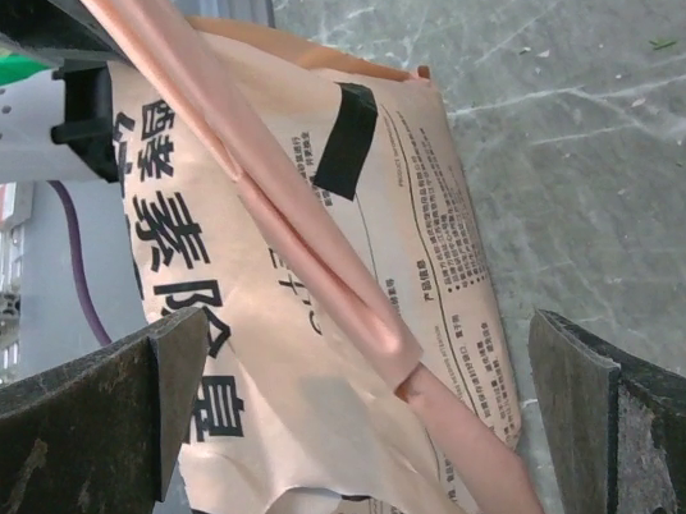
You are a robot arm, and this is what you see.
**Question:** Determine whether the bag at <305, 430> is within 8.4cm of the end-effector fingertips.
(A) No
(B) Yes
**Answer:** (B)

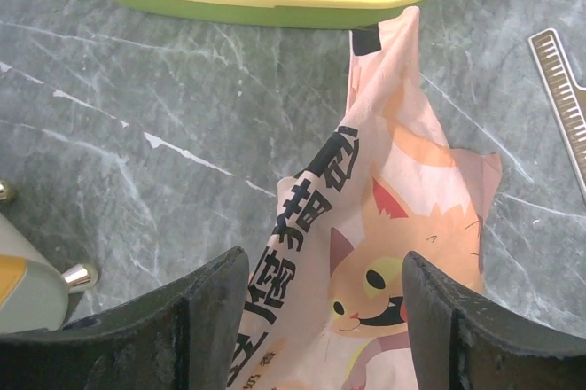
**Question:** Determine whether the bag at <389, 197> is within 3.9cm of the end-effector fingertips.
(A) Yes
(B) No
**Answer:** (B)

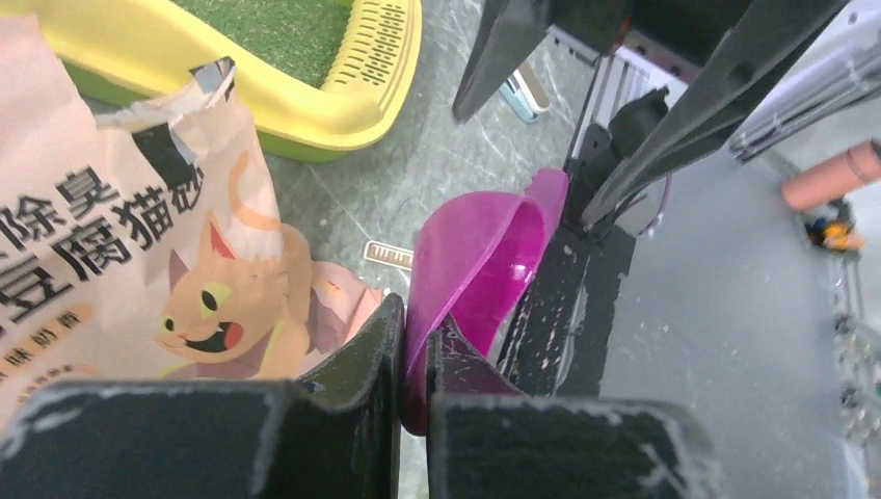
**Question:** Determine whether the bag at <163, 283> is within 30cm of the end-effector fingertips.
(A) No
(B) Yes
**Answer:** (B)

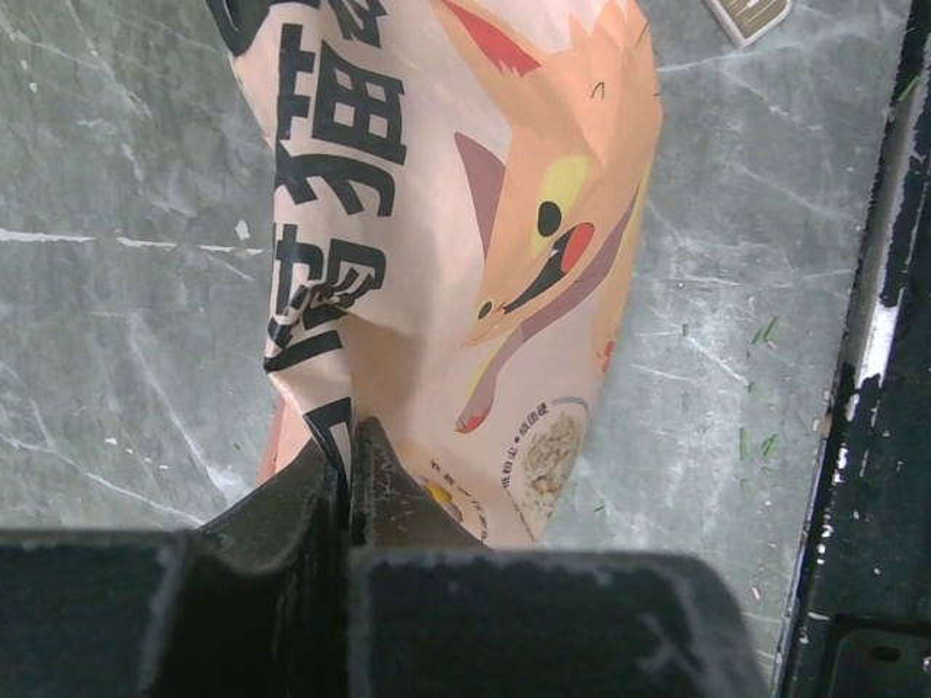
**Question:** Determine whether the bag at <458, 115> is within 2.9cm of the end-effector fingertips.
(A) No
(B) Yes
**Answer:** (A)

